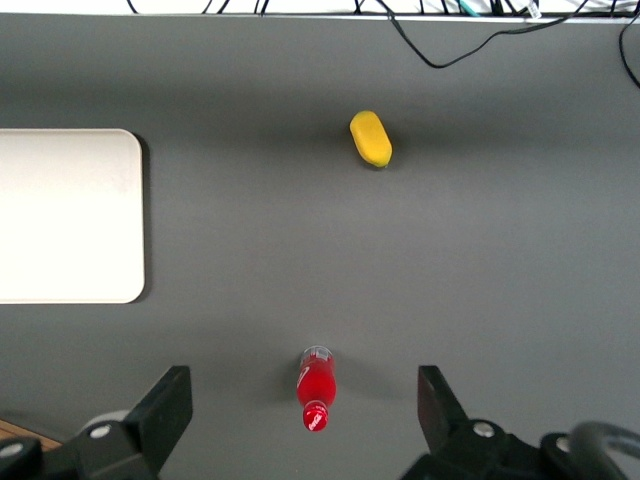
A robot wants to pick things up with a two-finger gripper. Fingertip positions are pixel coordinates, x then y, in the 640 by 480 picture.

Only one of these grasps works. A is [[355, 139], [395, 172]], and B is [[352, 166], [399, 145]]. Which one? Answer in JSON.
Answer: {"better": "B", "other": "finger_hits_object"}

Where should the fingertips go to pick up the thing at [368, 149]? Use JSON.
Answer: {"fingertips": [[348, 150], [389, 134]]}

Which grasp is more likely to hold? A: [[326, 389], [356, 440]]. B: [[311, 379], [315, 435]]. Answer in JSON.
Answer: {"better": "B", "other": "slips"}

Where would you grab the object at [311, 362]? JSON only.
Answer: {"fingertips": [[295, 400], [335, 400]]}

